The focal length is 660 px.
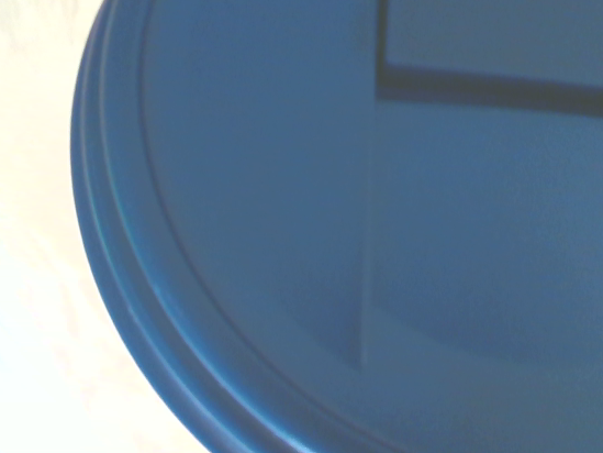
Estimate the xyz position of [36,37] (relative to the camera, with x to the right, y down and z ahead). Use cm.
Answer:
(-12.8, -9.1, 32.1)

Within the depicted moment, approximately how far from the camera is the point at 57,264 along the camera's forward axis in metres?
0.408

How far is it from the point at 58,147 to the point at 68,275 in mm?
88

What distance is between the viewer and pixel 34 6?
1.017 feet

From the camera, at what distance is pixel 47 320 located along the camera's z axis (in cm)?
43.2

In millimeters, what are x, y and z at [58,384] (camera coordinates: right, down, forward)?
(-171, 111, 474)

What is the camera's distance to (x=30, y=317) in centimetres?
42.6

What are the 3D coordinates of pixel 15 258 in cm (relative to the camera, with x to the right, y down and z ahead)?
(-17.0, 1.9, 39.8)

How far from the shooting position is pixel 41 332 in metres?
0.437

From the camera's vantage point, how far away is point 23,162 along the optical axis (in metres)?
0.365

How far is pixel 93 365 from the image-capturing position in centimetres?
47.0

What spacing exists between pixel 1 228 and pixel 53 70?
0.107 metres

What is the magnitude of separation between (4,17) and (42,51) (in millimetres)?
23

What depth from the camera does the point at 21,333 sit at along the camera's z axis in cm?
43.3

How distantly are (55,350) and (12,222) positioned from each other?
0.348 ft

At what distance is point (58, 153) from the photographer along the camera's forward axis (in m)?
0.369

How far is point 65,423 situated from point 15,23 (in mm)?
312
